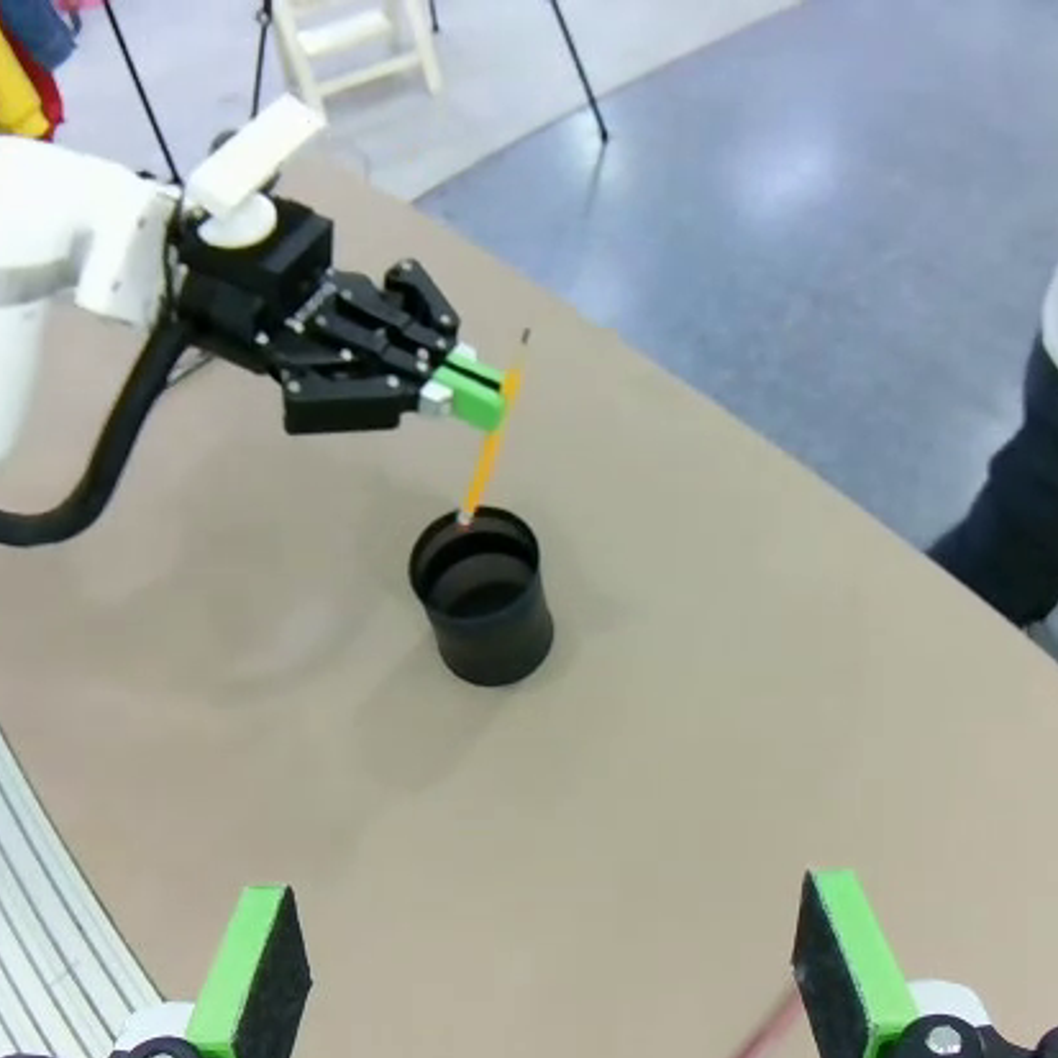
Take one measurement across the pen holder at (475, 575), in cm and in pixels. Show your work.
Actual size ≈ 10.8 cm
Edge pixels: (467, 526), (496, 685)
Size in pixels = √((496 − 467)² + (685 − 526)²) = 162 px
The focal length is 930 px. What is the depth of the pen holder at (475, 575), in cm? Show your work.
Depth = focal length × actual size / size in pixels = 930 × 10.8 / 162 = 62.0 cm
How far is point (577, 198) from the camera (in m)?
2.316
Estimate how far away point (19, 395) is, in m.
0.425
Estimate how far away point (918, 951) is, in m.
0.524
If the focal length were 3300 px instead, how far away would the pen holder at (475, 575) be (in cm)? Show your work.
Depth = focal length × actual size / size in pixels = 3300 × 10.8 / 162 = 220.0 cm
